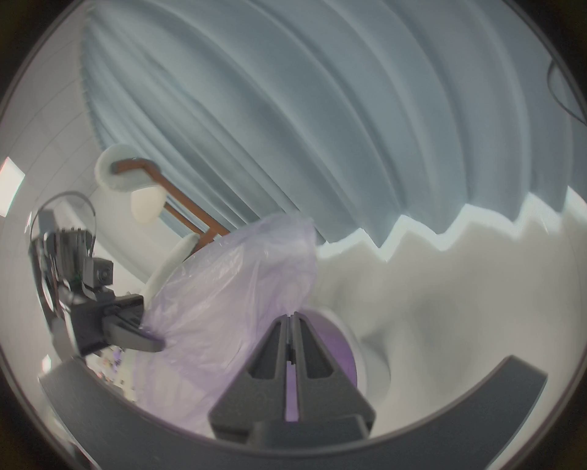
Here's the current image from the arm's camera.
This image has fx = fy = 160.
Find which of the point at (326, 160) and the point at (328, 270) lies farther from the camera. point at (328, 270)
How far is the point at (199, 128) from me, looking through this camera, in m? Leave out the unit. 0.438
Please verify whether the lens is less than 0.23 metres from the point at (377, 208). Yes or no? no
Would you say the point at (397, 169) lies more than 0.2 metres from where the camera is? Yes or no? yes
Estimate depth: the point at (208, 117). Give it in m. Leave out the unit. 0.346
